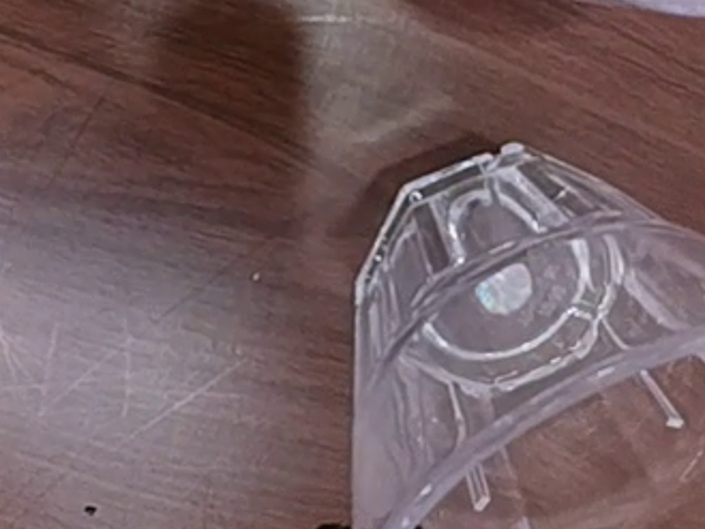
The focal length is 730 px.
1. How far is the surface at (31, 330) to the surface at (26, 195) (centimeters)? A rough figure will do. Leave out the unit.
4
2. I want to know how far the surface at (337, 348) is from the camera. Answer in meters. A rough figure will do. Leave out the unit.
0.20
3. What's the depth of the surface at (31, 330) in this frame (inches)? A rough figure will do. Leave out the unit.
7
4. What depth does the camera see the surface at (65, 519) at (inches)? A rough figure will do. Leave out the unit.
8
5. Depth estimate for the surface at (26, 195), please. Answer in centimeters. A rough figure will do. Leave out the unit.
17
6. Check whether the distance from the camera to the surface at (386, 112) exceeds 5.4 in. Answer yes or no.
Yes
